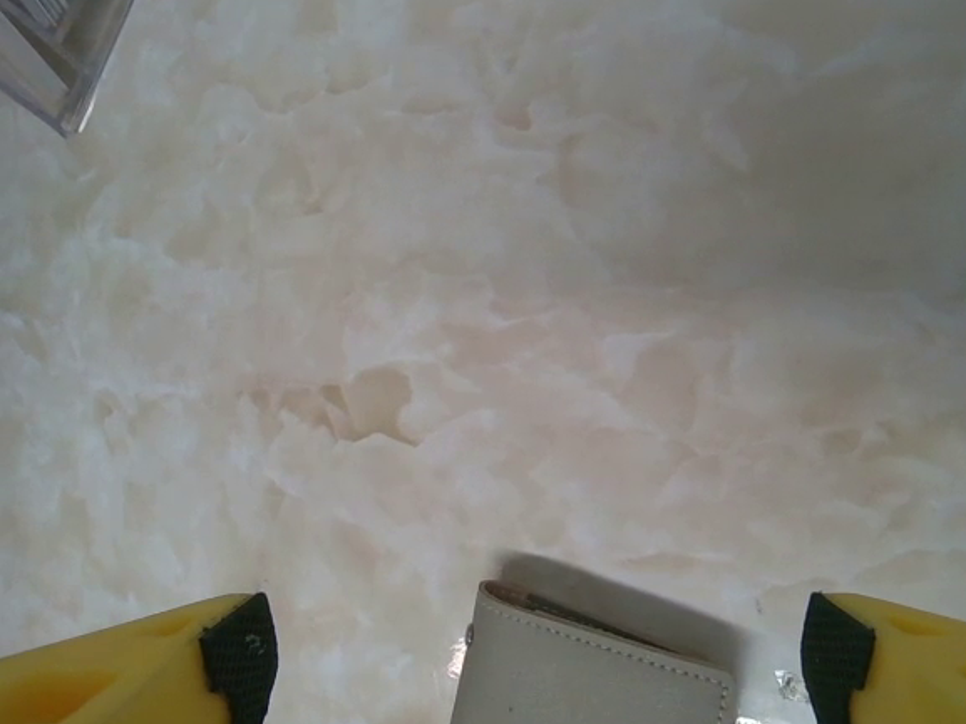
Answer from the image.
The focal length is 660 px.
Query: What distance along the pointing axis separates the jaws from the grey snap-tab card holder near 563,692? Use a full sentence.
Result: To be level with the grey snap-tab card holder near 563,692, the gripper must still advance 0.061m.
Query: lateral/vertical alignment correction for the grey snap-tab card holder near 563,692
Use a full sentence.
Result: Along its own axes, the gripper should go toward the grey snap-tab card holder near 563,692 by 0.007m right and 0.090m down.
